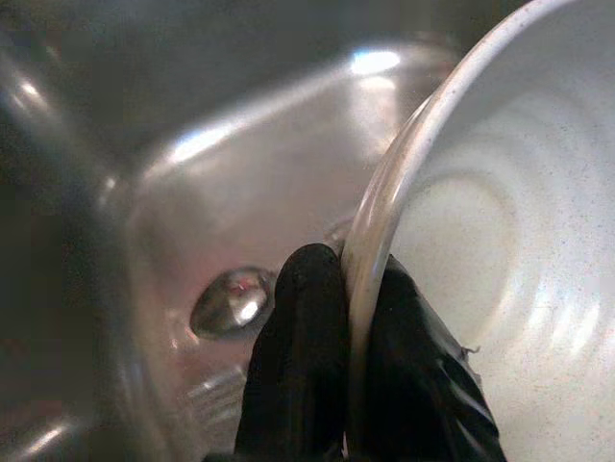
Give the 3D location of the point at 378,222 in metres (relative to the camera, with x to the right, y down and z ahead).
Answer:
(0.011, -0.002, 0.065)

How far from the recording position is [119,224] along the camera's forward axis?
0.866 ft

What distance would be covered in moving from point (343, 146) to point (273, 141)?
5.6 cm

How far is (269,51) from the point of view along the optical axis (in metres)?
0.287

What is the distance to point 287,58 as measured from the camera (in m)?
0.297

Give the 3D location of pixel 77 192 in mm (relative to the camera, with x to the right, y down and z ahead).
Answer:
(-147, -27, 243)

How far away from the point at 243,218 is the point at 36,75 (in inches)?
5.71

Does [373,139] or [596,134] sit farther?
[373,139]

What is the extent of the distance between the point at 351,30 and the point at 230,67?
0.101 meters

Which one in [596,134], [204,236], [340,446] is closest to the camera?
[340,446]

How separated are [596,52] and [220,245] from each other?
222mm

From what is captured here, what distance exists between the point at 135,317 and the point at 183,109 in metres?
0.151

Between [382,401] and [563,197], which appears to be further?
[563,197]

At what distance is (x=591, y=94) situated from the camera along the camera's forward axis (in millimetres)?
112

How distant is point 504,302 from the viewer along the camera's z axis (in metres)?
0.146

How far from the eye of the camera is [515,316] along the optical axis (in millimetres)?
148

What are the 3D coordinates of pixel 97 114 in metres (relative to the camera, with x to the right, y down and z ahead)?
(-0.136, -0.078, 0.246)

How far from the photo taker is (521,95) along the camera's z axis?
107 millimetres

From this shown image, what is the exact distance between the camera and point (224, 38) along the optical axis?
0.872 feet

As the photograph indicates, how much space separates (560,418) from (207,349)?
18.2 centimetres

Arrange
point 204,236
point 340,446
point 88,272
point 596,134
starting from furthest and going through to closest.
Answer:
point 204,236
point 88,272
point 596,134
point 340,446

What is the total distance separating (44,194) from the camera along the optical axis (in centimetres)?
22.1

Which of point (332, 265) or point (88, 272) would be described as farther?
point (88, 272)
